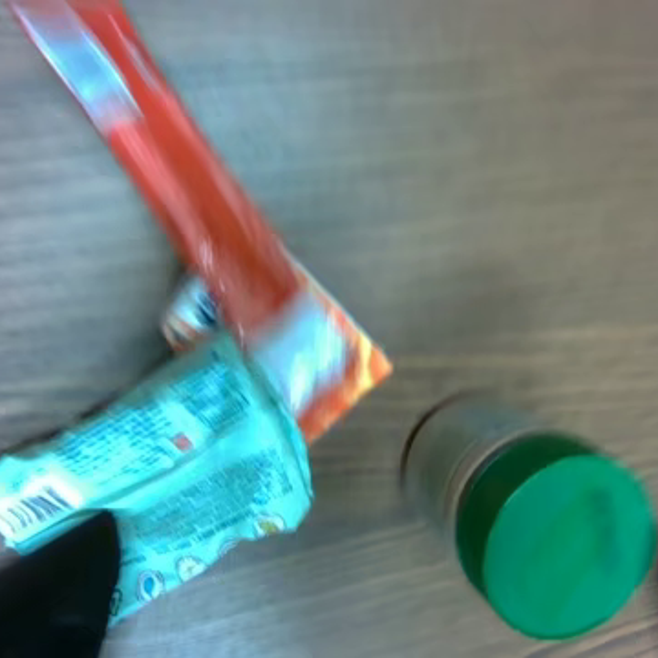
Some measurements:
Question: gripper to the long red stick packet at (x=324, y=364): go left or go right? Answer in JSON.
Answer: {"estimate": "left"}

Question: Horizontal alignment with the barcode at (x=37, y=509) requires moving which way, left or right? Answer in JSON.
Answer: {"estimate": "left"}

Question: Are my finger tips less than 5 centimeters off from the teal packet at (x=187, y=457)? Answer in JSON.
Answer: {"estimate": false}

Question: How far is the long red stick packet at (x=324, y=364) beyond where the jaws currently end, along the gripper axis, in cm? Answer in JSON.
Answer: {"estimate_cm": 12.5}

